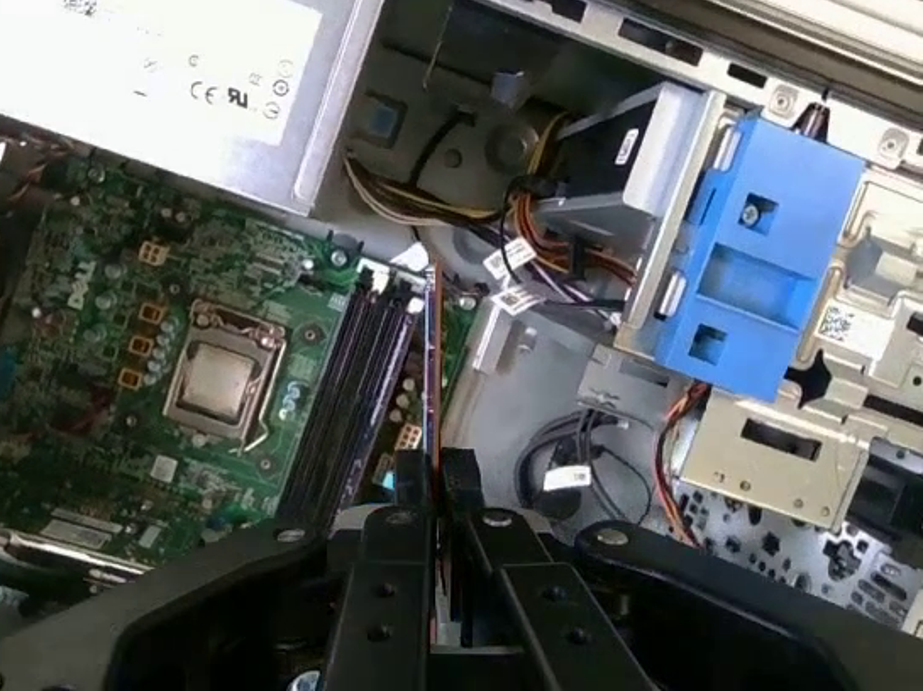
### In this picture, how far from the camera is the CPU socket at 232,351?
I'd say 35.1 cm.

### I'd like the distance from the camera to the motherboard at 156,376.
The camera is 35.2 cm from the motherboard at 156,376.

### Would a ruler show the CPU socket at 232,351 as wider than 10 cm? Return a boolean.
False

